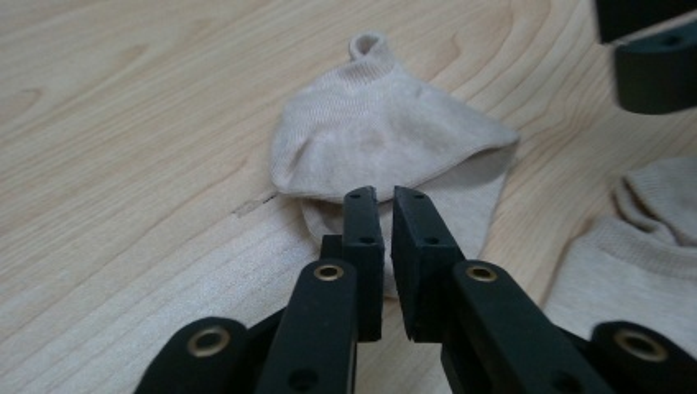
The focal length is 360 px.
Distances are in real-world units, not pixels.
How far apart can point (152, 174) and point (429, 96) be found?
0.115 meters

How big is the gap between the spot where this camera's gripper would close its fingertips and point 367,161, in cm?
2.0

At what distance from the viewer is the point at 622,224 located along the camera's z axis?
0.425ft

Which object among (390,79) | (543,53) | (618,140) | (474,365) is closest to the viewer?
(474,365)

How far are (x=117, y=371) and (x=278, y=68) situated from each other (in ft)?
0.462

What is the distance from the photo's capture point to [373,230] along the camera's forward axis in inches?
2.96

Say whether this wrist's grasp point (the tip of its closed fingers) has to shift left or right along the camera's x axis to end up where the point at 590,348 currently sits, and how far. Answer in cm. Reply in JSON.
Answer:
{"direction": "right", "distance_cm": 2.8}

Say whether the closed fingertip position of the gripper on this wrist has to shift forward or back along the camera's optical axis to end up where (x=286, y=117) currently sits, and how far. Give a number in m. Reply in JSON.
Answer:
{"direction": "forward", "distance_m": 0.022}

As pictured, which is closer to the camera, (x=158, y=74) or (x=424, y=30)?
(x=158, y=74)

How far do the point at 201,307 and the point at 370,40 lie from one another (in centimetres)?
12.8

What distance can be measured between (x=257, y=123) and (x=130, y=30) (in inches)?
3.83

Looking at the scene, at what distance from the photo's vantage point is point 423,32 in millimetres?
198

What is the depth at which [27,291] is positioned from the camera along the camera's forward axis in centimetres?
11.6

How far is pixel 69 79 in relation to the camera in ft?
0.546

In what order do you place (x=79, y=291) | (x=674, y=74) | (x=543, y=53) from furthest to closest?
1. (x=543, y=53)
2. (x=79, y=291)
3. (x=674, y=74)

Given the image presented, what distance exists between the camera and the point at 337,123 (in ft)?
0.411

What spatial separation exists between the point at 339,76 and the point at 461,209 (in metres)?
0.073

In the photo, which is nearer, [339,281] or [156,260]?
[339,281]

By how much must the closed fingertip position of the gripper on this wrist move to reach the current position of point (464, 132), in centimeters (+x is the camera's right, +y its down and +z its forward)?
(3.2, -3.1, 1.5)

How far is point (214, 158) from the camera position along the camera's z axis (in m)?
0.147

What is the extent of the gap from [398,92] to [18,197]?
0.489 feet

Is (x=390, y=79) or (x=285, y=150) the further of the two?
(x=390, y=79)

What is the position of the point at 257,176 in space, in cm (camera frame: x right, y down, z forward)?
(-3.7, -0.8, 14.4)

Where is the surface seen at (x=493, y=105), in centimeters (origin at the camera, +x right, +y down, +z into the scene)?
(7.0, -4.4, 17.1)

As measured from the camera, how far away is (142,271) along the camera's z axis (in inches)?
4.78

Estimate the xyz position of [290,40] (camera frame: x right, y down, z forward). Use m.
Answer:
(-0.031, -0.084, 0.189)

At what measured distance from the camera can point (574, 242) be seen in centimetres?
13.3
